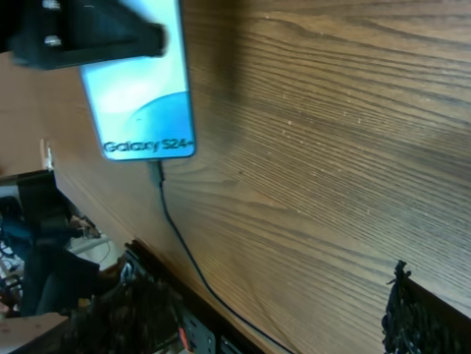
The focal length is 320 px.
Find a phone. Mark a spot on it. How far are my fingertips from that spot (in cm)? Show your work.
Where the fingertips would meet: pixel (276, 292), depth: about 9.5 cm
Phone: pixel (136, 87), depth: about 23.5 cm
Ahead = object depth - fingertip depth = 23.5 - 9.5 = 14.0 cm
Right of the fingertips: about -10.4 cm
Down from the fingertips: about -10.0 cm
Straight-line distance = sqrt(ahead^2 + right^2 + down^2) = sqrt(14.0^2 + (-10.4)^2 + (-10.0)^2) = 20.1 cm
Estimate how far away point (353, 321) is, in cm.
28.2
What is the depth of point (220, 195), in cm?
36.3
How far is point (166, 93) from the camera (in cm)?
23.9
